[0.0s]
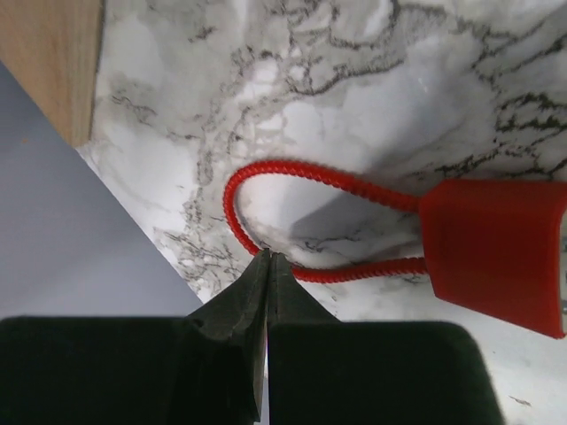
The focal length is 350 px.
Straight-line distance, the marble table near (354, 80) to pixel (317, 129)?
I get 23 millimeters.
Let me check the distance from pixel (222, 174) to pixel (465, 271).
It's about 118 millimeters.
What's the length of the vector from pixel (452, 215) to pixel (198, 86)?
roughly 111 millimeters
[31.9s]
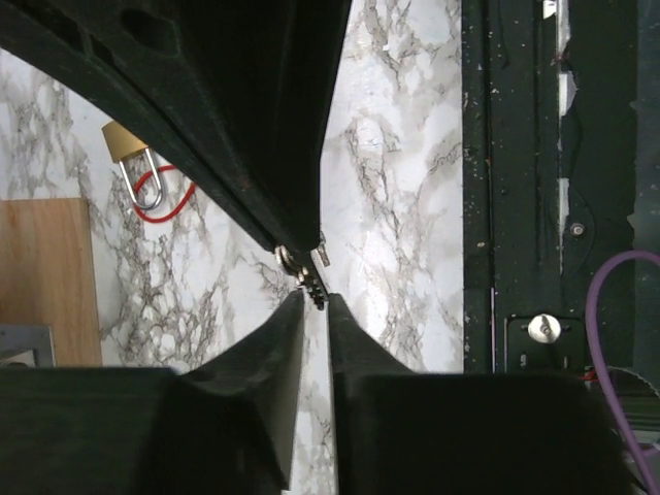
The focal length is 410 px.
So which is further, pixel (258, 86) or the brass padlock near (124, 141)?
I'd go with the brass padlock near (124, 141).
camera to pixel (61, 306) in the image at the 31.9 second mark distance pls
Roughly 534 millimeters from the viewpoint.
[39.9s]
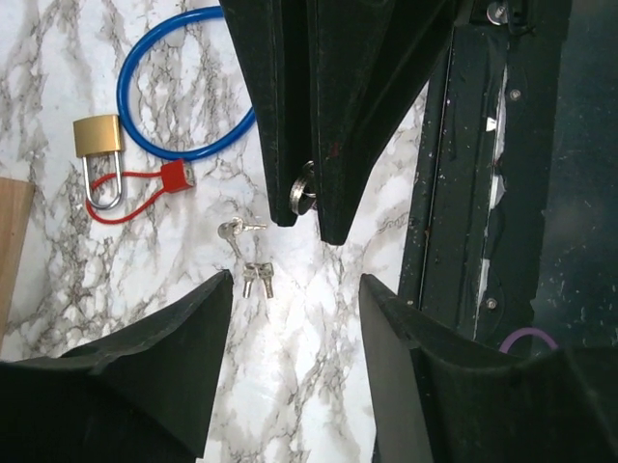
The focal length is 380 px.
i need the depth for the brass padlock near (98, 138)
Its depth is about 451 millimeters.
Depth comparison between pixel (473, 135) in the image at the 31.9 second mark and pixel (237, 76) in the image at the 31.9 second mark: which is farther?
I think pixel (473, 135) in the image at the 31.9 second mark.
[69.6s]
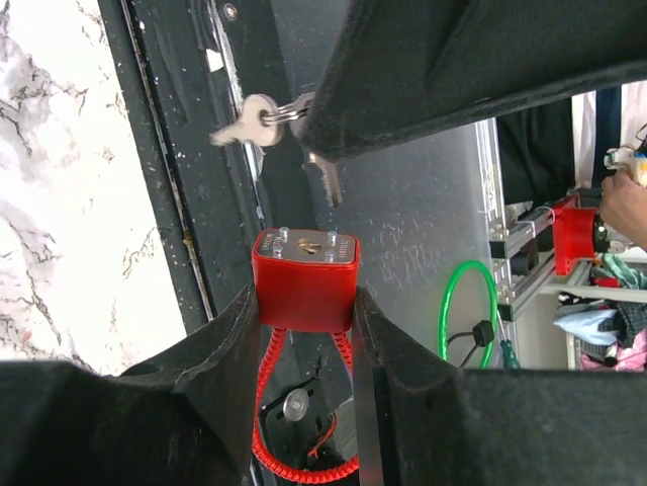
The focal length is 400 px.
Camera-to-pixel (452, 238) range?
About 582 millimeters from the camera.
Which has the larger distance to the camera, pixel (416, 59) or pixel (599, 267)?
Pixel (599, 267) is more distant.
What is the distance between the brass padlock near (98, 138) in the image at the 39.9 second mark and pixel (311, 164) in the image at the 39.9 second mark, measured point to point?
About 429 millimeters.
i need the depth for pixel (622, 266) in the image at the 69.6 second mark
Around 1707 millimeters.
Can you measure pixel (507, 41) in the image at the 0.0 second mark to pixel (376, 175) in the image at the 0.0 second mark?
~49 millimeters
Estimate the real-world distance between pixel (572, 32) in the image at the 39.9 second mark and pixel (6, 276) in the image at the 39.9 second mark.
Close to 733 millimeters.
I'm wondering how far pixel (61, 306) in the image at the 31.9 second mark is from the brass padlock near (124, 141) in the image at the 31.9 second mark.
241 millimeters or so.
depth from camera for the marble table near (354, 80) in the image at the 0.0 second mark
Close to 98 millimeters.
